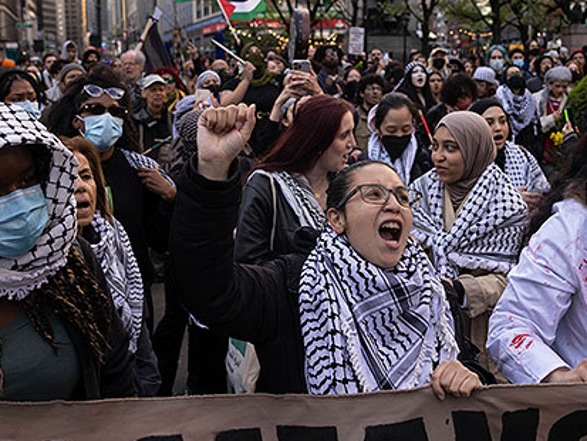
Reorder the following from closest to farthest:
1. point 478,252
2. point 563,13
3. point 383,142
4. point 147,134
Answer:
1. point 478,252
2. point 383,142
3. point 147,134
4. point 563,13

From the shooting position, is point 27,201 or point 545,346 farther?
point 545,346

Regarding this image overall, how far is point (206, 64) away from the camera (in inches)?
967

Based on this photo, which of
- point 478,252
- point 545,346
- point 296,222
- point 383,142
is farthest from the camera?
point 383,142

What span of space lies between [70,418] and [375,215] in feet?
3.67

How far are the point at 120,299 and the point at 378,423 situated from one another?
1.39 meters

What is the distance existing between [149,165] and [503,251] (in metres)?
2.02

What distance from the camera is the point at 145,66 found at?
463 inches

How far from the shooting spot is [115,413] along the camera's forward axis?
247 cm

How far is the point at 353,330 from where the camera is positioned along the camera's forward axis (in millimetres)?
2640

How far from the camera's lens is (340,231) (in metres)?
2.85

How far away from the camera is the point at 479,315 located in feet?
13.8

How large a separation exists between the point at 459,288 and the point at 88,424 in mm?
2079

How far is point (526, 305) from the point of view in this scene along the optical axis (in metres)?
2.70

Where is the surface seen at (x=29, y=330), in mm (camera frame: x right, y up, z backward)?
(-710, -295, -2311)

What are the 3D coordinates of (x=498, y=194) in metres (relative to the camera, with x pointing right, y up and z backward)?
(1.13, 0.14, -4.52)

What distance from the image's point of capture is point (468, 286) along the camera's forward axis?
4139 mm

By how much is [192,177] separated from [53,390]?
28.4 inches

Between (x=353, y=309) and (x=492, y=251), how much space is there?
201 centimetres

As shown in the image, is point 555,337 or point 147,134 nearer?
point 555,337

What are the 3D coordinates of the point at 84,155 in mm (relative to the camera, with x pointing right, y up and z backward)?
(-898, 281, -3641)

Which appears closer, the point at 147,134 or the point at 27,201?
the point at 27,201

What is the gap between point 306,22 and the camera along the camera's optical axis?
984 centimetres
